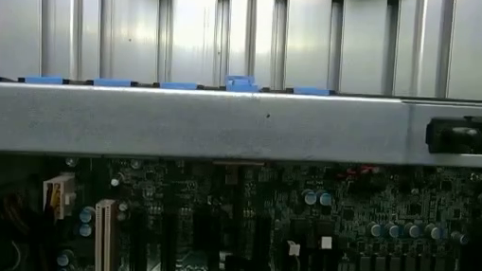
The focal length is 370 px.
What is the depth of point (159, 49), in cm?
25.9
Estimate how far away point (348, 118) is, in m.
0.095
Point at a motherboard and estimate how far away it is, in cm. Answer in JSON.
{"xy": [375, 235], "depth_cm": 24.8}
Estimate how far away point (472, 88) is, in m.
0.266
